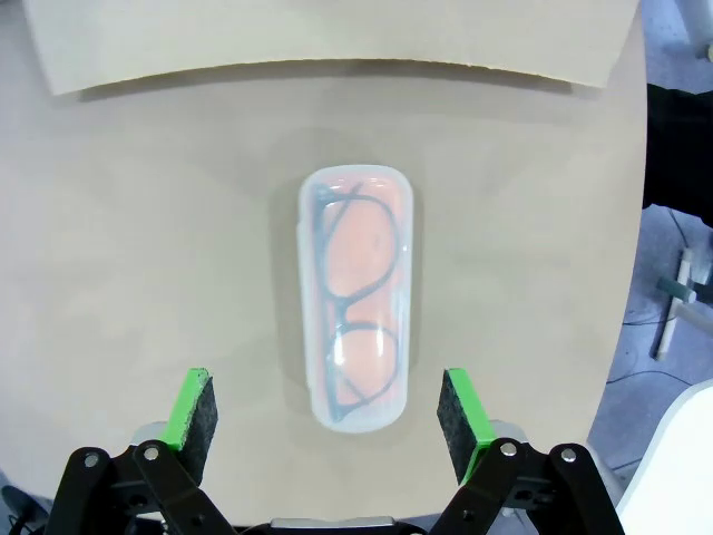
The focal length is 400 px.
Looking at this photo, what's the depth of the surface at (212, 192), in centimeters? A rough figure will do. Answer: About 22 cm from the camera.
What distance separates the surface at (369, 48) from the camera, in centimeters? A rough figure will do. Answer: I'd say 18 cm.
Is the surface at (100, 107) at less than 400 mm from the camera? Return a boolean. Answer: True
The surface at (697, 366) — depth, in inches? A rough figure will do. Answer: Estimated at 59 in.
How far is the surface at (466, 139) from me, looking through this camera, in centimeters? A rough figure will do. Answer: Depth: 23 cm.
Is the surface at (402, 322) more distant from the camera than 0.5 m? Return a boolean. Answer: False
